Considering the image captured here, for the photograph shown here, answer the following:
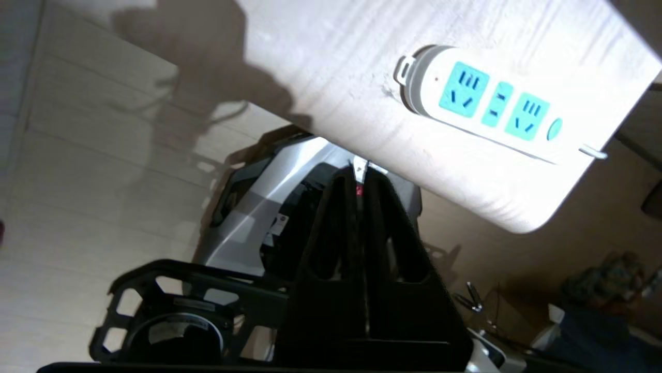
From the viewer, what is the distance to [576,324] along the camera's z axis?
3.400 feet

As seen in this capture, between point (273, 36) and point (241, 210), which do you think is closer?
point (273, 36)

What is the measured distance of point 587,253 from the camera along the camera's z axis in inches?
64.55

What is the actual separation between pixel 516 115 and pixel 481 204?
0.10 metres

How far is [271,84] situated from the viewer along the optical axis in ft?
0.81

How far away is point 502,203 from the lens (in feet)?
1.08

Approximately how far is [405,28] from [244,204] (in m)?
0.70

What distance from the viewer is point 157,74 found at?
94.0 centimetres

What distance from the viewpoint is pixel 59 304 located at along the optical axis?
120.9 cm

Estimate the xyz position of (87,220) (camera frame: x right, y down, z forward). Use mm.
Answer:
(-796, 92, 1084)

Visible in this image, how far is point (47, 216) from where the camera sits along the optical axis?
105.0 centimetres

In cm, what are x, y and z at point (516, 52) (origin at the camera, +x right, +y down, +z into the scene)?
(15.1, -11.5, 27.4)

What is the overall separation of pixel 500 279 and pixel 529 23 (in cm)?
157.9

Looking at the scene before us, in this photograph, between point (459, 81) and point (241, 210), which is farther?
point (241, 210)

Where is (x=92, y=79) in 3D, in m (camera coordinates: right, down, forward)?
(-0.655, -0.311, 0.910)

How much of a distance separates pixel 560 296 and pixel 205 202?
70.62 inches

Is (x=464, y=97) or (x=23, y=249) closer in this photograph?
(x=464, y=97)

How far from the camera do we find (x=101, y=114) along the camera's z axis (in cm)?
95.4

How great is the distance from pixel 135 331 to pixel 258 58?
0.28m

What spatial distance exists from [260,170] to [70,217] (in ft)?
2.30

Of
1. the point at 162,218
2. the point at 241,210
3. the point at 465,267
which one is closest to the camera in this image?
the point at 241,210

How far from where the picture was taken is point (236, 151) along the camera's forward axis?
108.3 cm

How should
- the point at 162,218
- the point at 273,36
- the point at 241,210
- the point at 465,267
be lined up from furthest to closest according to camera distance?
the point at 465,267, the point at 162,218, the point at 241,210, the point at 273,36
